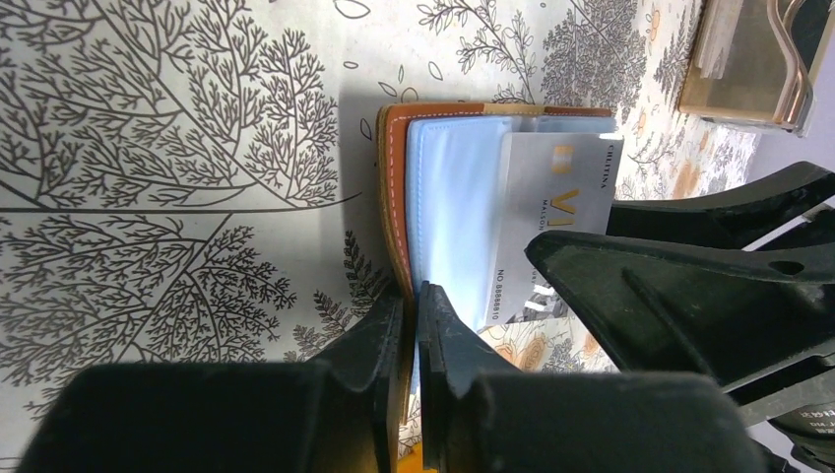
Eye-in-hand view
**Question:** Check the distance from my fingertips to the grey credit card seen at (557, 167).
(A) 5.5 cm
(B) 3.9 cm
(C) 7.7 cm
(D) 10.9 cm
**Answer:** (C)

